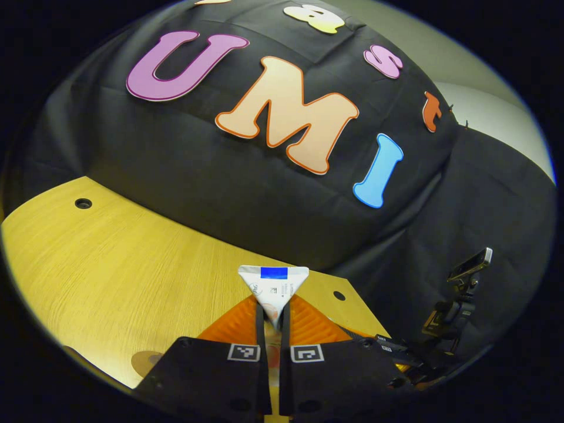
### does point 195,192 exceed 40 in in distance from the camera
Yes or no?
No

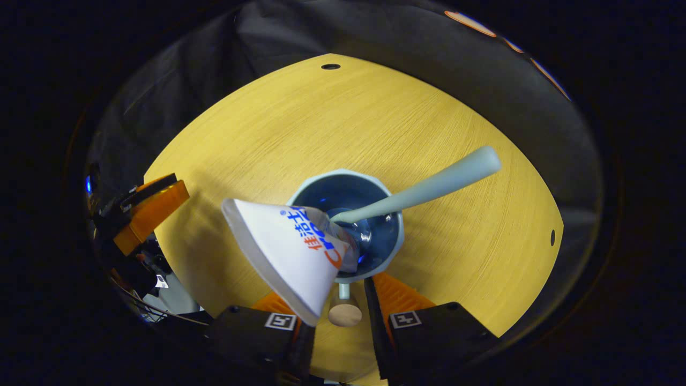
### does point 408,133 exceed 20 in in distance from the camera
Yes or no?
No

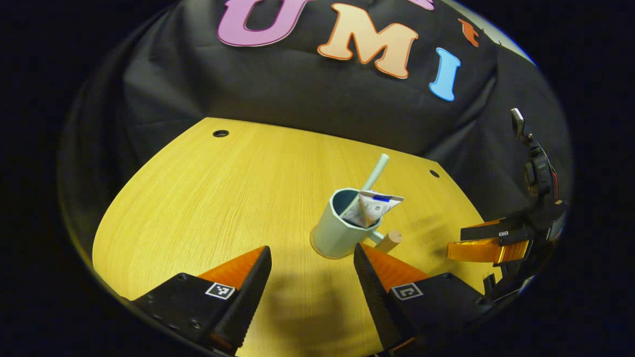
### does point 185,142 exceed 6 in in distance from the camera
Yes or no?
Yes

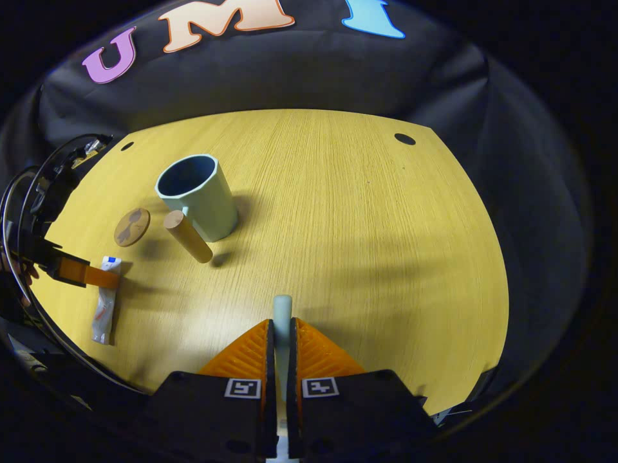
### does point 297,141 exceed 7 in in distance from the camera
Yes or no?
Yes

